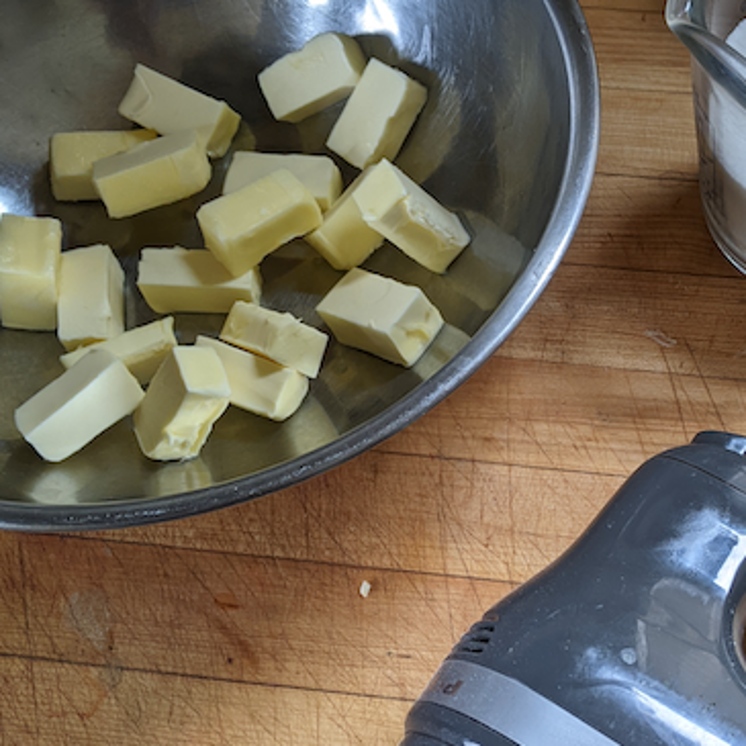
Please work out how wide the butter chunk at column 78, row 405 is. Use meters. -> 0.023
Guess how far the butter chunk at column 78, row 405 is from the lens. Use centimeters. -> 54.7
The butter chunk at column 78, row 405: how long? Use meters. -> 0.041
